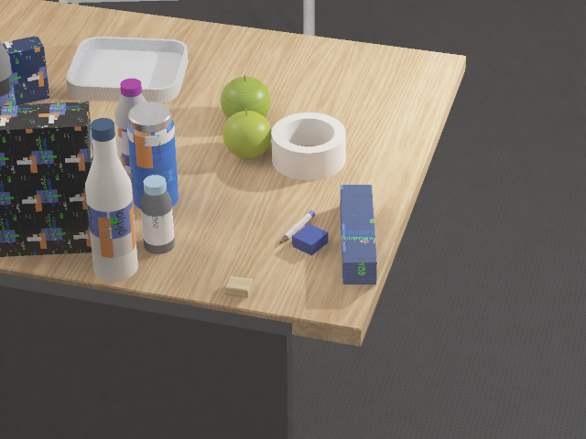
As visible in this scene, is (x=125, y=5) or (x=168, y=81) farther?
(x=125, y=5)

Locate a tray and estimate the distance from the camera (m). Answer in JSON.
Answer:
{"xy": [124, 61], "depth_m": 2.640}

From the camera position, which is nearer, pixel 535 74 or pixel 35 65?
pixel 35 65

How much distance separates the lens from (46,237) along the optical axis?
87.03 inches

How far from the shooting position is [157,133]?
2.226 meters

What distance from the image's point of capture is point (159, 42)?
2.654m

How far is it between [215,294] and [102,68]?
0.617m

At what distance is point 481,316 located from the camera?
3339 mm

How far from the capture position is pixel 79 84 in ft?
8.340

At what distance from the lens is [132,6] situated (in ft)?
14.492

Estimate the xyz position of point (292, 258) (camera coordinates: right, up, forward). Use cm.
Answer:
(-0.1, -5.3, 221.7)

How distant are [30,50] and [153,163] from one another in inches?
14.60

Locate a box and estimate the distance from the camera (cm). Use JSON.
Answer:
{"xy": [357, 235], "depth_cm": 219.5}

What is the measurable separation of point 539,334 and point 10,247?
140.7 centimetres

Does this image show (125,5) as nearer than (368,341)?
No

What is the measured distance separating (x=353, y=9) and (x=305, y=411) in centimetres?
158.9

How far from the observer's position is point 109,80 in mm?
2592

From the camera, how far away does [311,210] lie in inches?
90.16

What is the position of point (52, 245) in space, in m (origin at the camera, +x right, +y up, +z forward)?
(-0.328, -0.036, 2.219)
